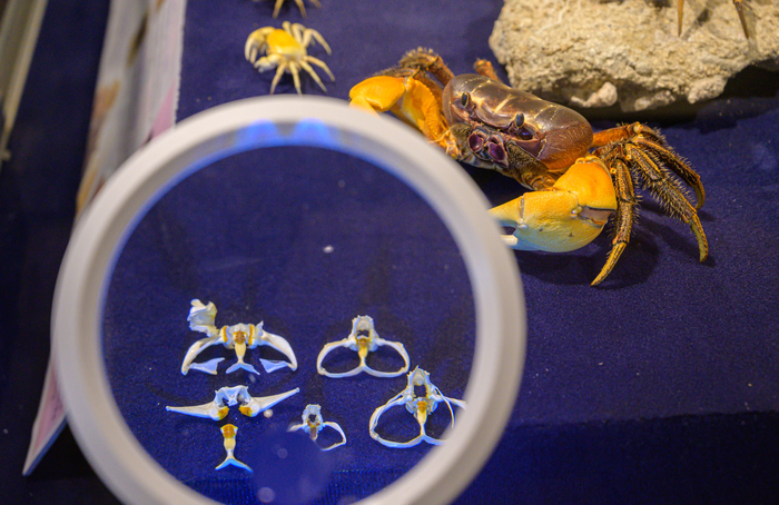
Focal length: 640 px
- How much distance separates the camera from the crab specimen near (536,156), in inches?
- 15.1 inches
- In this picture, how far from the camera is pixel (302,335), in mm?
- 361 millimetres
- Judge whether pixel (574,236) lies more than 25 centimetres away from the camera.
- Yes
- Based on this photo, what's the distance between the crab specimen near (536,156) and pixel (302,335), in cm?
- 17.4 centimetres
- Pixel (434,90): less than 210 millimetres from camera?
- No
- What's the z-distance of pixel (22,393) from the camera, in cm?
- 44.7 centimetres
